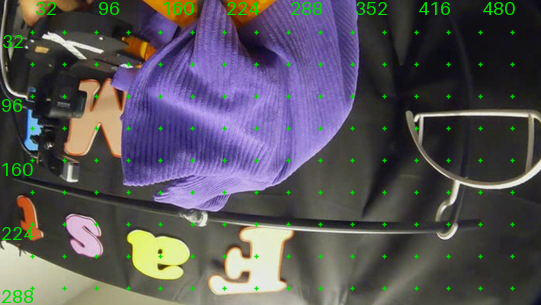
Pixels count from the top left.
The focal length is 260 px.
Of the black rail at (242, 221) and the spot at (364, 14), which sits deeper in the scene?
the spot at (364, 14)
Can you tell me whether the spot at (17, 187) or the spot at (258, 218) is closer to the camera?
the spot at (258, 218)
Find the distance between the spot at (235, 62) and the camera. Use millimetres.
111mm
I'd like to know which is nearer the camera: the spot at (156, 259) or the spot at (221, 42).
the spot at (221, 42)
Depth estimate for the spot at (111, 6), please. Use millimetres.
561mm
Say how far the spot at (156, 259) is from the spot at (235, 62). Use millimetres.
859mm
